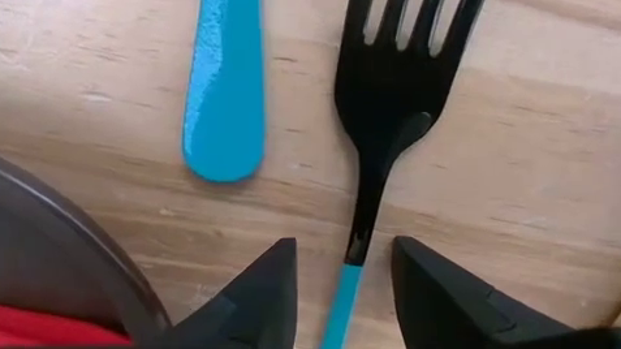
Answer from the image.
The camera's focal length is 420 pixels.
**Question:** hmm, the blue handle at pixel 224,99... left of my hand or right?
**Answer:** Left

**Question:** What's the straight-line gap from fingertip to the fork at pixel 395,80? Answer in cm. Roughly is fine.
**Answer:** 5 cm

